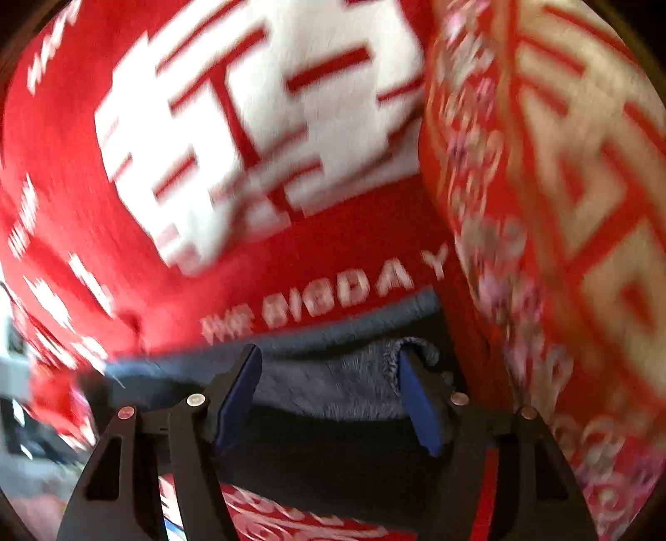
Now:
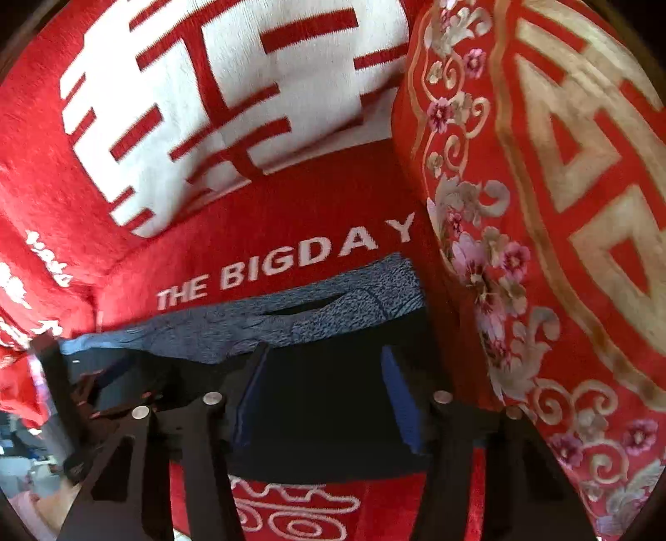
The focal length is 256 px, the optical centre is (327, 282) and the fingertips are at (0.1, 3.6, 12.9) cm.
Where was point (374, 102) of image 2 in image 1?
[400, 136]
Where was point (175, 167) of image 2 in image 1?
[215, 208]
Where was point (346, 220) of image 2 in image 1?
[382, 255]
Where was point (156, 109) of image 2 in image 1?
[191, 151]
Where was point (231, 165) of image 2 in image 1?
[269, 207]
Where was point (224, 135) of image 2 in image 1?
[259, 178]
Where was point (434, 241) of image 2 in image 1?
[464, 278]
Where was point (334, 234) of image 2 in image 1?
[371, 270]
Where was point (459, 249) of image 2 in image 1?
[484, 287]
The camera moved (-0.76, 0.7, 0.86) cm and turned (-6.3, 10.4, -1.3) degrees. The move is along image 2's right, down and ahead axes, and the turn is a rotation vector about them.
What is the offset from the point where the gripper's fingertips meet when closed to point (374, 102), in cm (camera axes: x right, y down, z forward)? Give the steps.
Match in image 1: (400, 136)
Lens distortion: too large to triangulate
Depth by eye ≈ 18.5 cm
Right of the camera ≈ 4.2 cm
Down from the camera ≈ -16.1 cm
From the fingertips = (right, down, depth) - fingertips = (4.2, -16.1, 18.5) - (0.1, 3.6, 12.9) = (4.1, -19.7, 5.6) cm
Between the fingers? no
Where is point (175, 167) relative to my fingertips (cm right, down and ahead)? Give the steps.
Match in image 1: (215, 208)
Lens distortion: too large to triangulate
Depth by eye ≈ 19.5 cm
Right of the camera ≈ -14.6 cm
Down from the camera ≈ -11.1 cm
From the fingertips = (right, down, depth) - fingertips = (-14.6, -11.1, 19.5) - (0.1, 3.6, 12.9) = (-14.7, -14.7, 6.6) cm
Between the fingers? no
